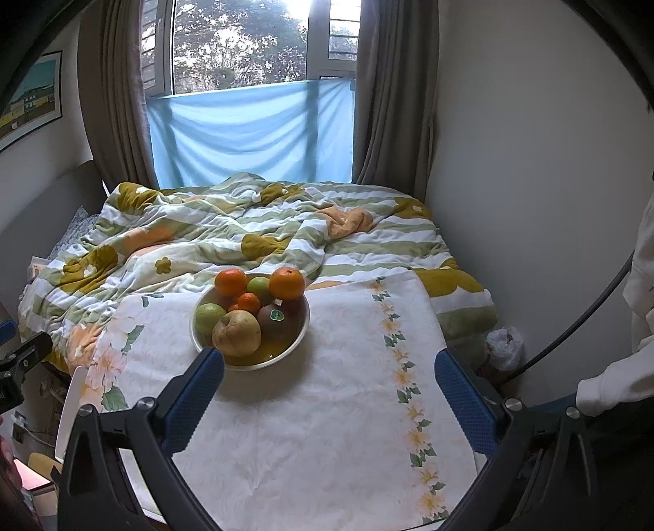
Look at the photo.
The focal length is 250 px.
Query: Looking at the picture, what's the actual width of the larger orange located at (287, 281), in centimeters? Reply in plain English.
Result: The larger orange located at (287, 281) has a width of 6 centimeters.
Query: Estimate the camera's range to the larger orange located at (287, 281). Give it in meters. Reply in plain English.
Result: Looking through the camera, the larger orange located at (287, 281) is about 0.38 meters away.
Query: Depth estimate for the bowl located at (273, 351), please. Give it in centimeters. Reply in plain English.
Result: The range from the camera to the bowl located at (273, 351) is 36 centimeters.
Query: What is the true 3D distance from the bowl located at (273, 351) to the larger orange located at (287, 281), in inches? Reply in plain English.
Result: The vector from the bowl located at (273, 351) to the larger orange located at (287, 281) has a length of 4 inches.
